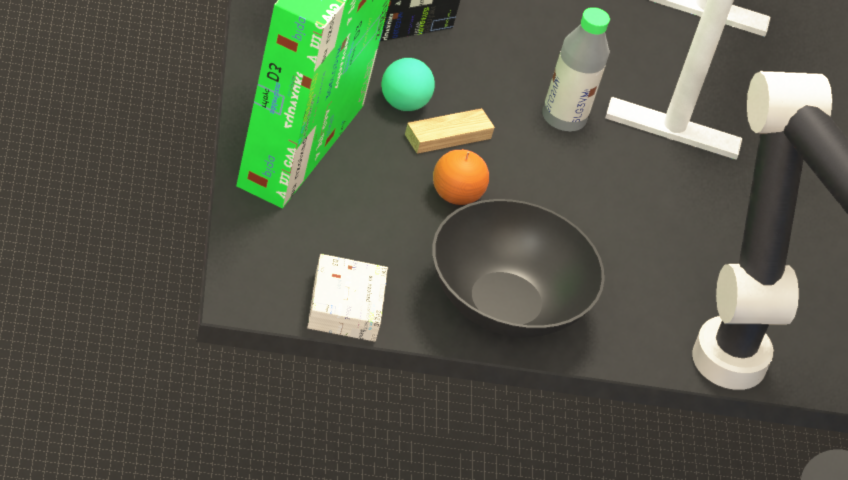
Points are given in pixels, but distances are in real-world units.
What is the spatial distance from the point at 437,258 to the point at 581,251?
16.3 cm

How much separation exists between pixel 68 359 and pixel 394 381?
1.526 ft

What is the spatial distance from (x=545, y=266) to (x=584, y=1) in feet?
1.583

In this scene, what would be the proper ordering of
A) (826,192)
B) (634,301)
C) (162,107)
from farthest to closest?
(162,107) > (826,192) > (634,301)

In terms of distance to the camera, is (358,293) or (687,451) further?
(687,451)

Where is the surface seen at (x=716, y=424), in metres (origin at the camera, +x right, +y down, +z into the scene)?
(0.426, 0.269, 3.882)

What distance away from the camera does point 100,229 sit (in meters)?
3.909

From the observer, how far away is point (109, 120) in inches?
160.35

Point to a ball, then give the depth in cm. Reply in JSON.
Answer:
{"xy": [408, 84], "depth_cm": 300.5}

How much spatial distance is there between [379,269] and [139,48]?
4.836ft

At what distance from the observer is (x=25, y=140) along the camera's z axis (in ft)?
13.146

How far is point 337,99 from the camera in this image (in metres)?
2.908

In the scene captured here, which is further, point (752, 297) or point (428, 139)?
point (428, 139)

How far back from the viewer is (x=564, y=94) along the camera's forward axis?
119.83 inches

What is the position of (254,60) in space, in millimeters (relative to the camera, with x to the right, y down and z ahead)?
(-194, -206, 3057)

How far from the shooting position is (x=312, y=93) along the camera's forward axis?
9.161ft

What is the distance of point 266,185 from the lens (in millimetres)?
2887

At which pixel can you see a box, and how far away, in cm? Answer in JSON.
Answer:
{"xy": [347, 297], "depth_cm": 278.4}

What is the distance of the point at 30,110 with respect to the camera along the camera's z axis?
159.60 inches
